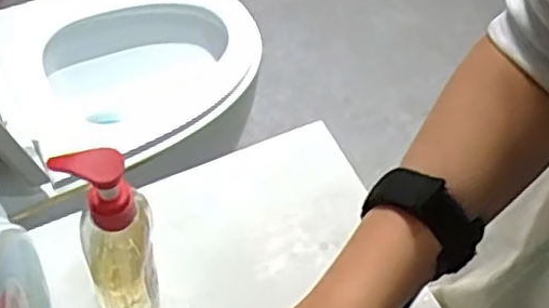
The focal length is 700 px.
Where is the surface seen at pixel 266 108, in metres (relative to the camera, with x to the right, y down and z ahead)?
(-0.020, -0.112, 1.725)

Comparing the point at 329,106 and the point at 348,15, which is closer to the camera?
the point at 329,106

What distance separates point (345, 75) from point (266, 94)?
0.786 ft

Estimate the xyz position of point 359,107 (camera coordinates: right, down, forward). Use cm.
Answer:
(21.3, -11.7, 177.0)

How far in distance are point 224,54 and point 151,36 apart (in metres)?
0.158

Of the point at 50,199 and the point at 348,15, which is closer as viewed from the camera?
the point at 50,199

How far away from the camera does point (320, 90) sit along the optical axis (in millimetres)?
1795

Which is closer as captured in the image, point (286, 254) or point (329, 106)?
point (286, 254)

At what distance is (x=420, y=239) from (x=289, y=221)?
0.259m

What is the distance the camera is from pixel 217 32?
1302mm

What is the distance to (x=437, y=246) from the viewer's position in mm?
363

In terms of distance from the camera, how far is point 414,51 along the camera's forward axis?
190.9 centimetres

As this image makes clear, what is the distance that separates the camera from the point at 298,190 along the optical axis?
2.043ft

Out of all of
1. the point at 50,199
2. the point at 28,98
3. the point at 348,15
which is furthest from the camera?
the point at 348,15

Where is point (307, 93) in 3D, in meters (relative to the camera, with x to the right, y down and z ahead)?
(0.084, -0.154, 1.789)

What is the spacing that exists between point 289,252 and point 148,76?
83.7cm

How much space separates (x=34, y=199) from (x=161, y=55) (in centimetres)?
42.3

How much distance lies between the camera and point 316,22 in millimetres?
2023

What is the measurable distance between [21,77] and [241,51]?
0.402 m

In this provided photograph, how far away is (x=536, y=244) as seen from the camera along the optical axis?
0.468m

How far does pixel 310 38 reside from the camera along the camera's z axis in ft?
6.376

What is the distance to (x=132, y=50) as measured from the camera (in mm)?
1362

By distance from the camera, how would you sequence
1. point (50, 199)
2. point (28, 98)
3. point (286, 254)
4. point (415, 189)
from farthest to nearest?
point (28, 98)
point (50, 199)
point (286, 254)
point (415, 189)
